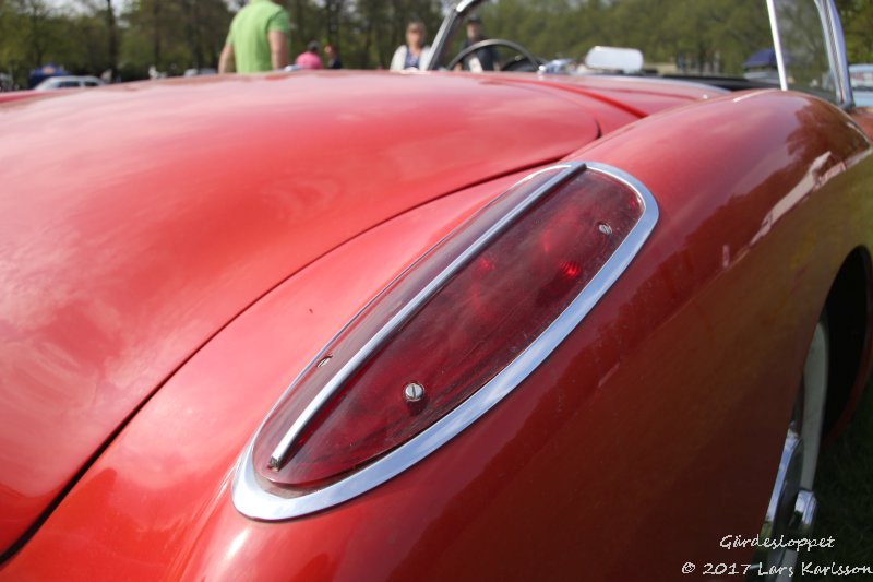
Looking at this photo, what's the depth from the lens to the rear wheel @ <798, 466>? ~213.1 centimeters
